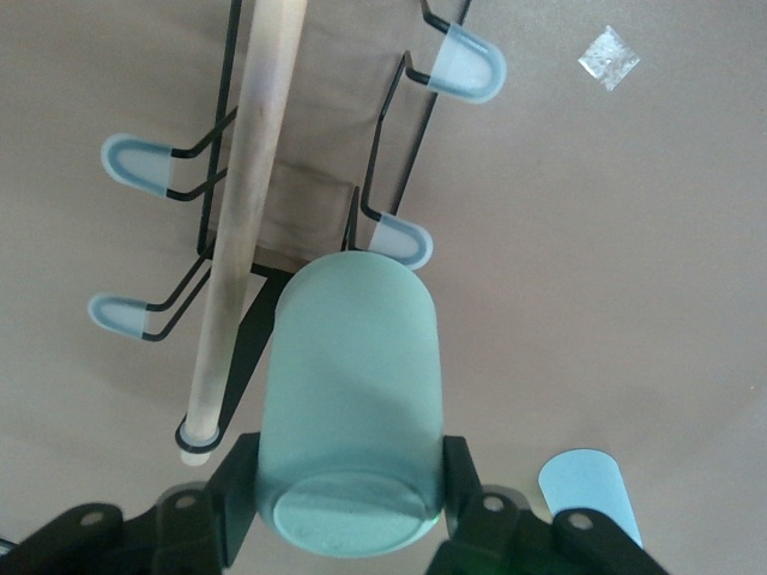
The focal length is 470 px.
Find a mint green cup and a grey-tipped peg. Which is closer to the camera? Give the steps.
Mint green cup: at (349, 383), depth ≈ 13.5 cm
Grey-tipped peg: at (404, 238), depth ≈ 18.0 cm
Comparison: 13.5 < 18.0
Closer to the camera: mint green cup
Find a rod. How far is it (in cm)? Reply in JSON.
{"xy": [245, 216], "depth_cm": 15.3}
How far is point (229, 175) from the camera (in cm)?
14.9
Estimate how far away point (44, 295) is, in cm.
37.6
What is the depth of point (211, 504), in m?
0.114
